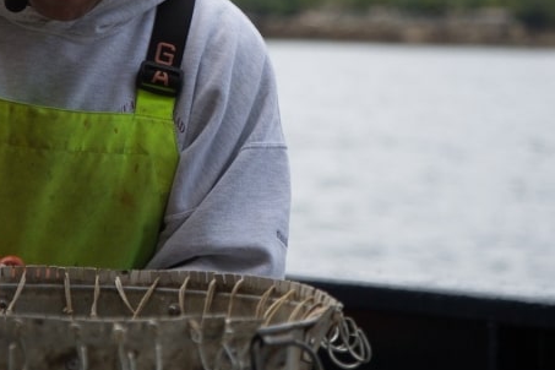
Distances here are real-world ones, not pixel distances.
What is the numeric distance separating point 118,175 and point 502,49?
40.4m

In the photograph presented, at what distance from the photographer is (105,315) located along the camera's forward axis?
187cm

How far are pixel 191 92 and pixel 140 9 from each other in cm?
15

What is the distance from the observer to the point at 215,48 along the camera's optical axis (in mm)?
2239

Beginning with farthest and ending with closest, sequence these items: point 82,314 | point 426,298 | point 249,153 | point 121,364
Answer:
point 426,298 > point 249,153 > point 82,314 > point 121,364

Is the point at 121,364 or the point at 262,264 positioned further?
the point at 262,264

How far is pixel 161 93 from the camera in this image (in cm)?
218

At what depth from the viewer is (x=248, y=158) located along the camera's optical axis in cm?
220

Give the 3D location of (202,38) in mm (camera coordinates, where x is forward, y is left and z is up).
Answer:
(2239, 118, 231)

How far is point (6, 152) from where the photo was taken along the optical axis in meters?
2.13

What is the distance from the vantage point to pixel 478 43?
132ft

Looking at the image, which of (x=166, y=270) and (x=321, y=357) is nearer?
(x=166, y=270)

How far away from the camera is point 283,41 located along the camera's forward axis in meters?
32.4

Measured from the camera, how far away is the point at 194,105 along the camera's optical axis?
7.19 ft

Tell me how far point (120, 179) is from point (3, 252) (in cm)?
22

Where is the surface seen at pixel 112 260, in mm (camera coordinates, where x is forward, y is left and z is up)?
(2190, 255, -116)

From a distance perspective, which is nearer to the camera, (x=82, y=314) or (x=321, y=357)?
(x=82, y=314)

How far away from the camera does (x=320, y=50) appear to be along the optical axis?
37.9 metres

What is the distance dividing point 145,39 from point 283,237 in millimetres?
376

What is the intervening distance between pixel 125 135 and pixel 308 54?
36.2 metres

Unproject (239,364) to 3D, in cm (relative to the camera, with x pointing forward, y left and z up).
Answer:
(146, 4, -18)

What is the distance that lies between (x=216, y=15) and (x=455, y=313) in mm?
1085

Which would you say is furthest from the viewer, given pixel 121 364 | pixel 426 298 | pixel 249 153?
pixel 426 298
